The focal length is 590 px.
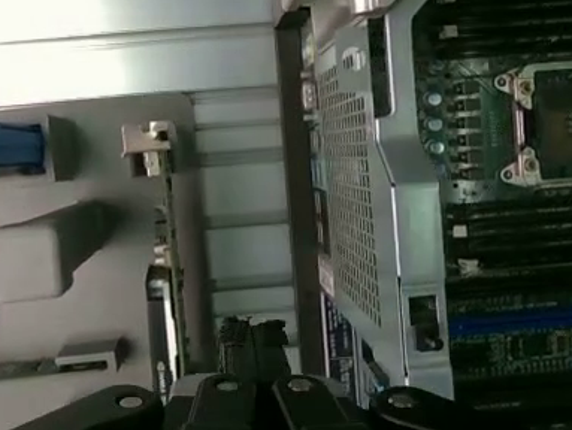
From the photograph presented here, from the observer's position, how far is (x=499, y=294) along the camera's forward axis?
1.243ft

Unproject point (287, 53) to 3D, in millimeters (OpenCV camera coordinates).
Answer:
(1, -97, 348)

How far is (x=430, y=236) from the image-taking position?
213mm

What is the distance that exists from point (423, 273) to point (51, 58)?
0.863 ft

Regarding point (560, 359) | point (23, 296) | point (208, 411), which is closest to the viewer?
point (208, 411)

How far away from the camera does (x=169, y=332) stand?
0.294 m

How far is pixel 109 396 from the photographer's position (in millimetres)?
103

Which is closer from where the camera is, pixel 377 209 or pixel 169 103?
pixel 377 209

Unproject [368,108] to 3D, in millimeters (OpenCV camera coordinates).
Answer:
(31, -41, 228)

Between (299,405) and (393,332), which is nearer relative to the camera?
(299,405)

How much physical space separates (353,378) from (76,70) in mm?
256

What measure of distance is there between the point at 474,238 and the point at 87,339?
0.808 feet

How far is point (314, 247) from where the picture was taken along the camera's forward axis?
0.364 metres

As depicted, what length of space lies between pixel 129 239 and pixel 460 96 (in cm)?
22.1

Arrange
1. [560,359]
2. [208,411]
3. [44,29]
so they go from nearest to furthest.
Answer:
[208,411] → [44,29] → [560,359]

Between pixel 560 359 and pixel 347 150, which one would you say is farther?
pixel 560 359

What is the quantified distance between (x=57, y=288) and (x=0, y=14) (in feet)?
0.699

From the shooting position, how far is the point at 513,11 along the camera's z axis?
360 millimetres

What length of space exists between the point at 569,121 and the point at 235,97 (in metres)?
0.205

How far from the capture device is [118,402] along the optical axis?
0.103 metres

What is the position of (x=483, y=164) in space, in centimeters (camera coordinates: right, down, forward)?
(11.9, -3.1, 37.0)

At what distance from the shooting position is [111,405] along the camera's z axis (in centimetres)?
10.0

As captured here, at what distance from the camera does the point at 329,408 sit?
105 mm
